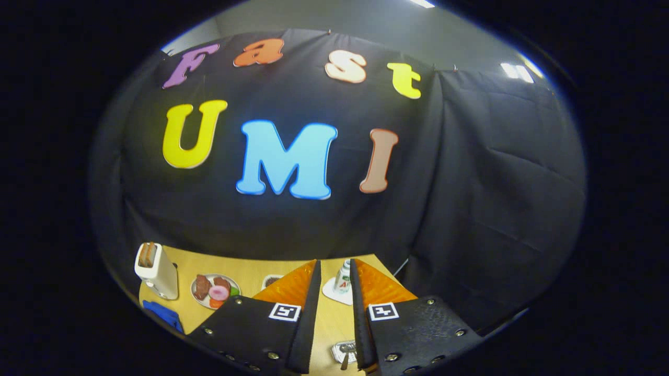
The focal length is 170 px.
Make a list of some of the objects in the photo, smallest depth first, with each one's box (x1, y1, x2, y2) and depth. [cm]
- pink donut: [209, 286, 229, 301]; 37.8 cm
- white bottle: [333, 259, 350, 294]; 51.9 cm
- white saucer: [322, 277, 352, 306]; 53.6 cm
- blue letter: [236, 120, 337, 199]; 60.6 cm
- yellow letter: [387, 63, 421, 99]; 61.5 cm
- orange letter: [360, 128, 399, 194]; 68.7 cm

